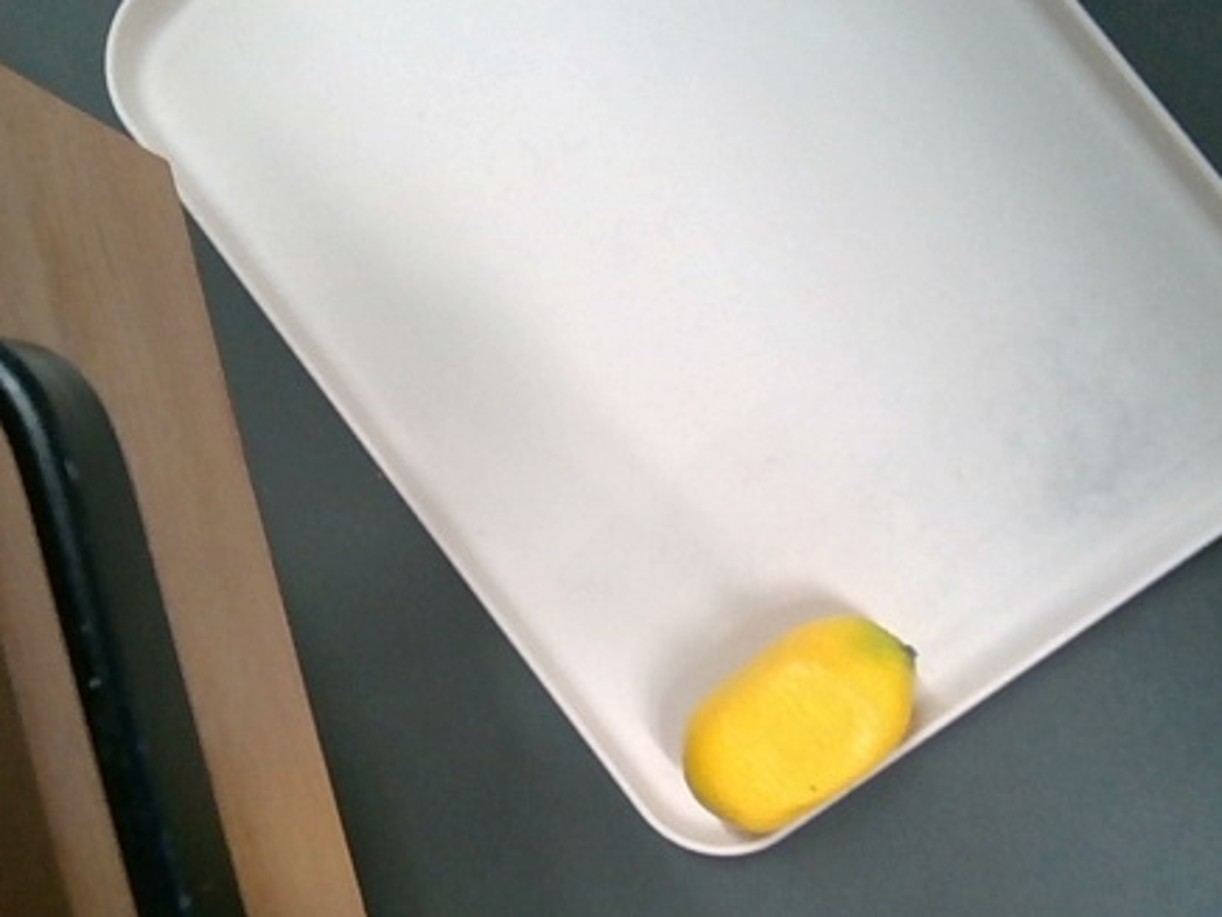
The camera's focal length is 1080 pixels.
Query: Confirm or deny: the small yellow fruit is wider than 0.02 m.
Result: yes
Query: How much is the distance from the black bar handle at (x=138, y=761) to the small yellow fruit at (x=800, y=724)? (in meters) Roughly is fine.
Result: 0.24
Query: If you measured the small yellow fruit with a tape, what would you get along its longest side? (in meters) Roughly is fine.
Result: 0.08
